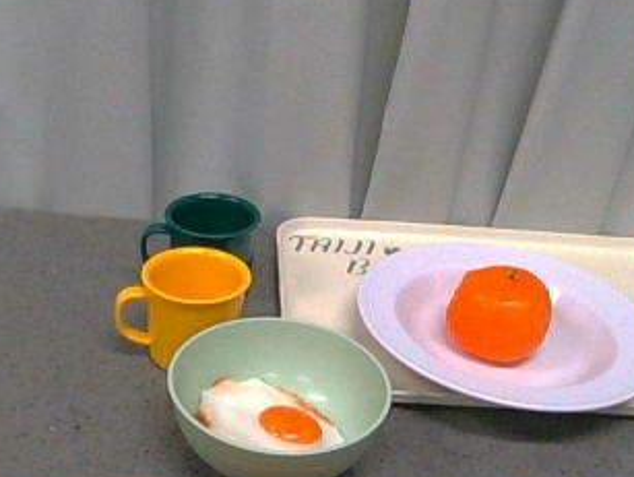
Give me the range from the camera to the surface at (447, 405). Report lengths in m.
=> 0.582m
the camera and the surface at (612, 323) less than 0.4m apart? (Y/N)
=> N
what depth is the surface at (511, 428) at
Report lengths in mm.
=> 566mm
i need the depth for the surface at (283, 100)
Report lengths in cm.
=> 74.4cm
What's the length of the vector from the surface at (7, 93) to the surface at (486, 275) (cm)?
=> 44.6cm
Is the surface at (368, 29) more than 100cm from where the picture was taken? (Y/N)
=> N
